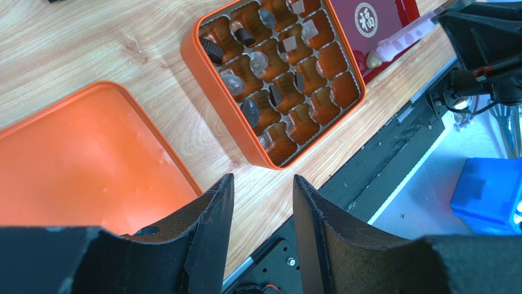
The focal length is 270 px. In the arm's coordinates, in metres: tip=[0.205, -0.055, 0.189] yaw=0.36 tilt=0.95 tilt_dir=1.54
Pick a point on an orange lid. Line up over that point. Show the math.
Orange lid: pixel (93, 170)
Spot straight below the gripper: (190, 162)
Gap right in the image ≈ -0.097 m
Gap up in the image ≈ -0.005 m
Image right, in the arm's axes = (cos(yaw), sin(yaw)) = (cos(0.36), sin(0.36)) = (0.936, 0.352)
Image up, in the arm's axes = (-sin(yaw), cos(yaw)) = (-0.352, 0.936)
Move = gap right × image right + gap up × image up = -0.097 × (0.936, 0.352) + (-0.005) × (-0.352, 0.936) = (-0.089, -0.039) m
New position = tip + move = (0.205, -0.055) + (-0.089, -0.039) = (0.116, -0.094) m
Length of the move = √((-0.089)² + (-0.039)²) = 0.097 m
Lined up before moving (within 0.02 m)? 0.097 ≥ 0.02, so no
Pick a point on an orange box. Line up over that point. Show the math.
Orange box: pixel (298, 94)
Spot straight below the gripper: (190, 162)
Gap right in the image ≈ 0.125 m
Gap up in the image ≈ 0.084 m
Image right, in the arm's axes = (cos(yaw), sin(yaw)) = (cos(0.36), sin(0.36)) = (0.936, 0.352)
Image up, in the arm's axes = (-sin(yaw), cos(yaw)) = (-0.352, 0.936)
Move = gap right × image right + gap up × image up = 0.125 × (0.936, 0.352) + 0.084 × (-0.352, 0.936) = (0.087, 0.123) m
New position = tip + move = (0.205, -0.055) + (0.087, 0.123) = (0.292, 0.068) m
Length of the move = √(0.087² + 0.123²) = 0.151 m
Lined up before moving (within 0.02 m)? 0.151 ≥ 0.02, so no
